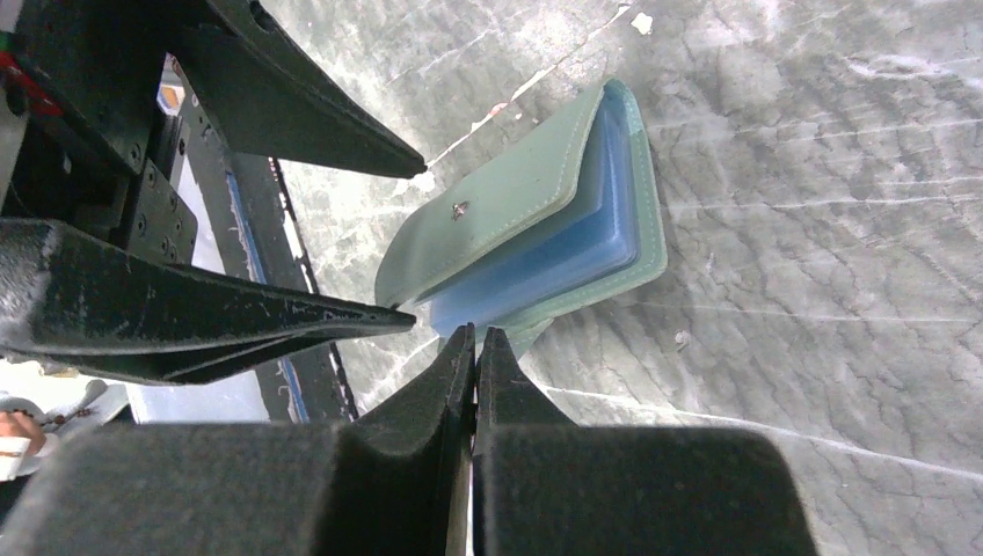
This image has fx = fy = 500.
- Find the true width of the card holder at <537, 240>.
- 5.9 centimeters
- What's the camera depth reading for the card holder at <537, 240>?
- 16.3 centimeters
